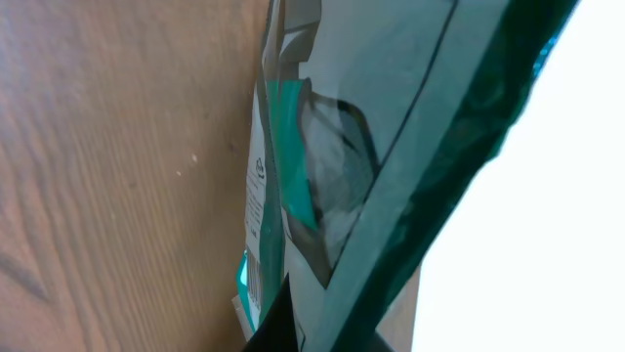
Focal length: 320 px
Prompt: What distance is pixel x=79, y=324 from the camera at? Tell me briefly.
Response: I'd say 252 mm.

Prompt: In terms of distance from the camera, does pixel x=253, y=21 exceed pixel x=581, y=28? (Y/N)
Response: N

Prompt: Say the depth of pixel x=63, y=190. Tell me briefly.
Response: It's roughly 221 mm from the lens.

